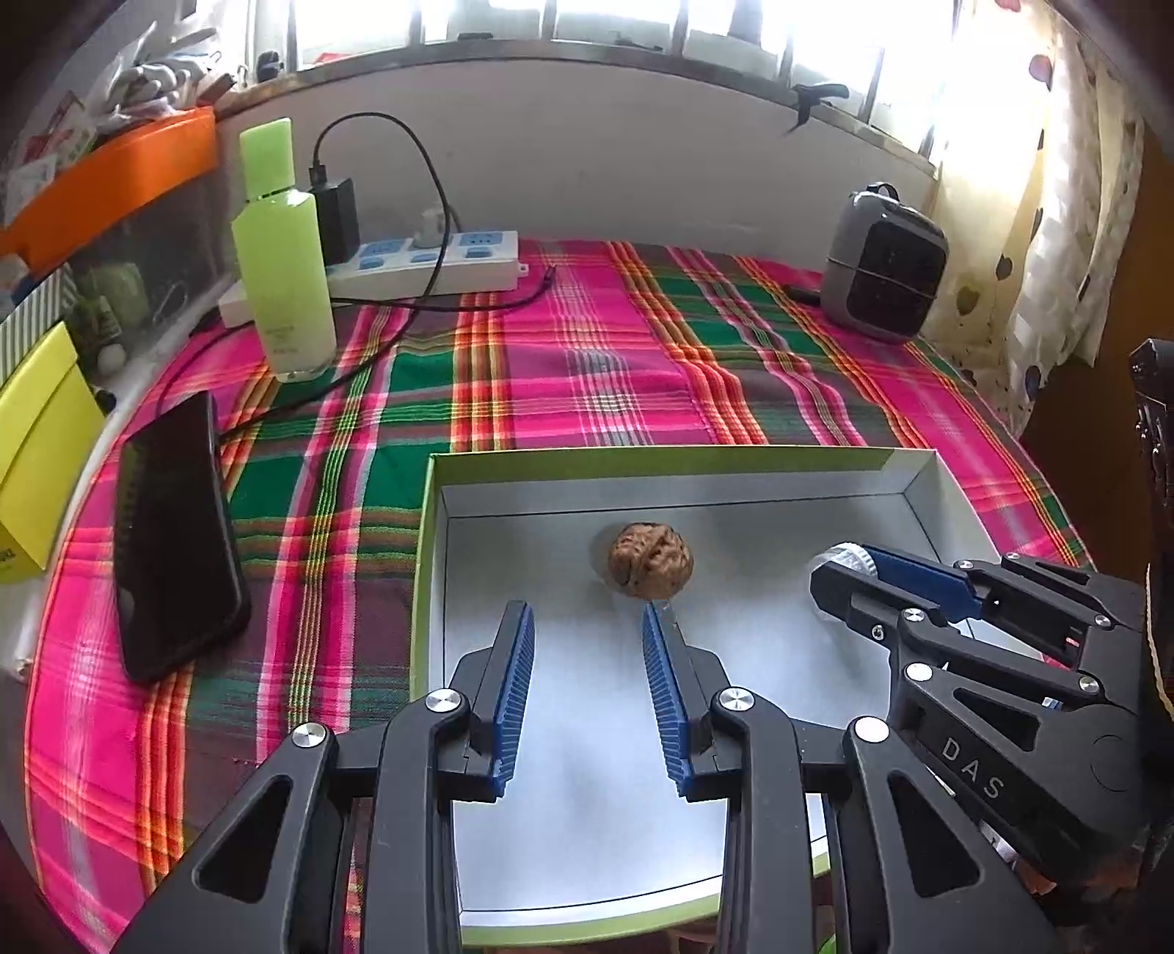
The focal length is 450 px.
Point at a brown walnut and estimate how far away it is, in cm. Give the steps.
Pixel: (651, 562)
Opposite edges: (616, 536), (683, 587)
Apparent size = sqrt((683 - 616)^2 + (587 - 536)^2) = 84 px
Actual size: about 2.8 cm
Distance = focal length * actual size / apparent size = 450 * 2.8 / 84 = 15.0 cm
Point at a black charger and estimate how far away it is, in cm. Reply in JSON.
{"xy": [334, 213], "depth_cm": 24.4}
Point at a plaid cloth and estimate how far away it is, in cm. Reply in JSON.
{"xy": [624, 368], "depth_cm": 24.5}
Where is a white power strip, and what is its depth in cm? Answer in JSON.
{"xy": [425, 263], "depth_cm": 27.7}
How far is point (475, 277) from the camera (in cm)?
28.9
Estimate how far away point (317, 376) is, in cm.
22.5
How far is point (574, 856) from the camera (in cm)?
10.1
